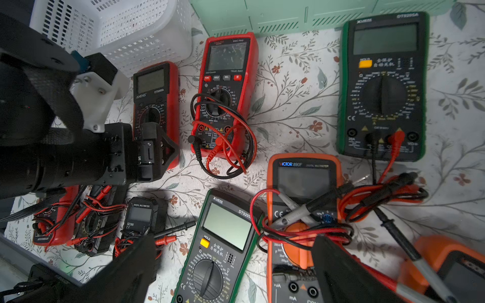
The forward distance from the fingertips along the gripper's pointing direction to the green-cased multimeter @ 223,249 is 0.088 m.
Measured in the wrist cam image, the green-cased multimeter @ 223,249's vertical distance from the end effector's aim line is 0.130 m down.
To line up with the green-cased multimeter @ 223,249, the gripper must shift left.
